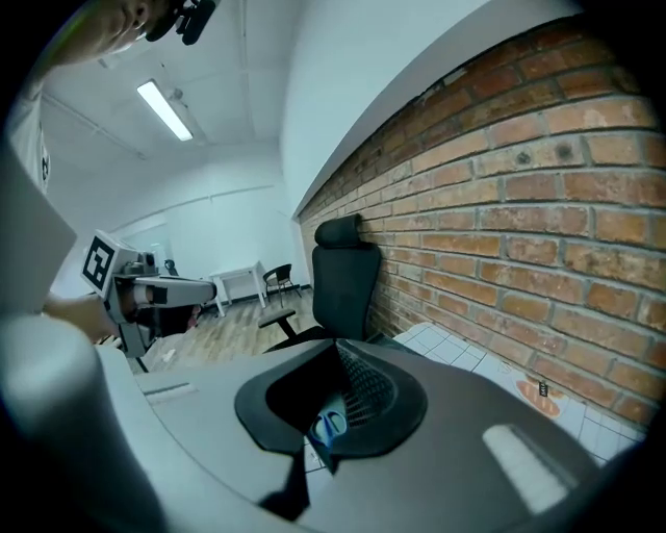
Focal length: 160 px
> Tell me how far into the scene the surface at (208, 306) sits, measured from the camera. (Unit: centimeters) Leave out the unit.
252.9
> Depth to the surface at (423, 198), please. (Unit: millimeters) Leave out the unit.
407
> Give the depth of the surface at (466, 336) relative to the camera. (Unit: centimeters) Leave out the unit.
33.7
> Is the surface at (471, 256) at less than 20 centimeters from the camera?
no
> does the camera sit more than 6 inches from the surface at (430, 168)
yes
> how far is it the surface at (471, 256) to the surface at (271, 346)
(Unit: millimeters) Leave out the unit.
1896
